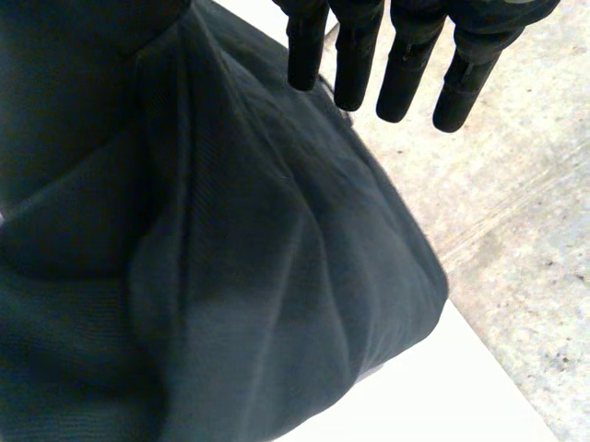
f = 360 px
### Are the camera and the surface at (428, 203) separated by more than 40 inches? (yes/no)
no

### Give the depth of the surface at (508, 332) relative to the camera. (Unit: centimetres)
approx. 54.7 centimetres

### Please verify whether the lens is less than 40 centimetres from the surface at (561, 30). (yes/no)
no

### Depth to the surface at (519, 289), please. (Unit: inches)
approx. 21.7 inches

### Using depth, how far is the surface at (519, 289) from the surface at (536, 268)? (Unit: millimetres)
approx. 40 millimetres

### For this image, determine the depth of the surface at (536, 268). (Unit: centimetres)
approx. 54.4 centimetres

